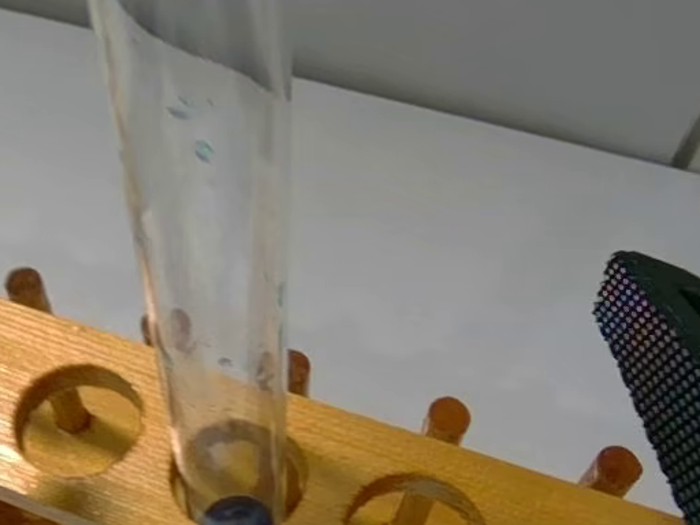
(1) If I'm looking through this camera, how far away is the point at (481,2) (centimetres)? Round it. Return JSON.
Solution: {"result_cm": 31}
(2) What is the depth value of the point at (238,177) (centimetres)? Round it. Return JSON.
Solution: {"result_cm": 9}
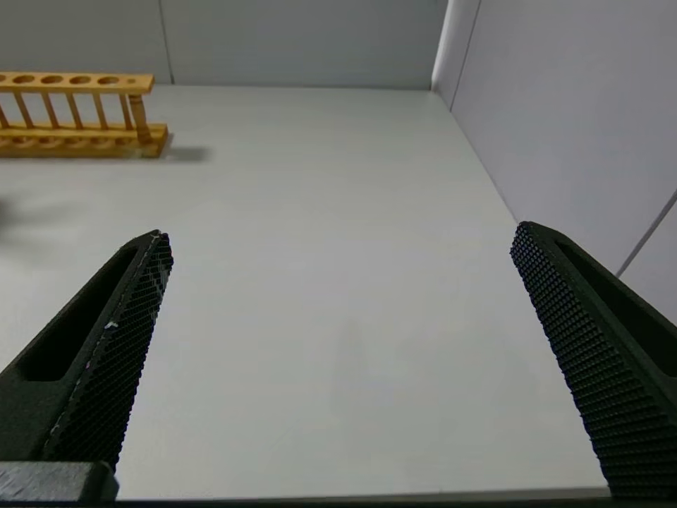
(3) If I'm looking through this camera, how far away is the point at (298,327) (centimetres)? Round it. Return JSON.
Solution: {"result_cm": 37}
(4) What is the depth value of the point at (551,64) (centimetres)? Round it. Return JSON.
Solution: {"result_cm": 44}
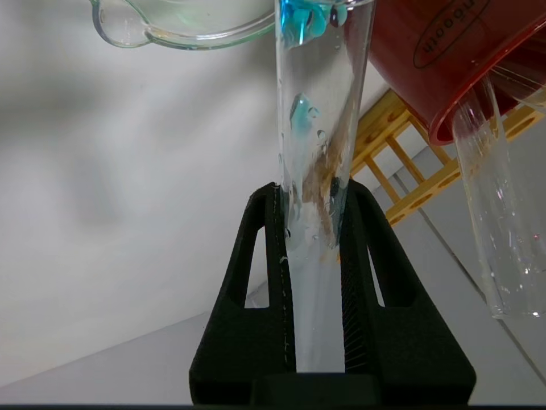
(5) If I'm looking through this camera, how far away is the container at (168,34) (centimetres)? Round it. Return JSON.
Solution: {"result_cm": 12}
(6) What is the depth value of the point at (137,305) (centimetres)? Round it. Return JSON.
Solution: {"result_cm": 47}
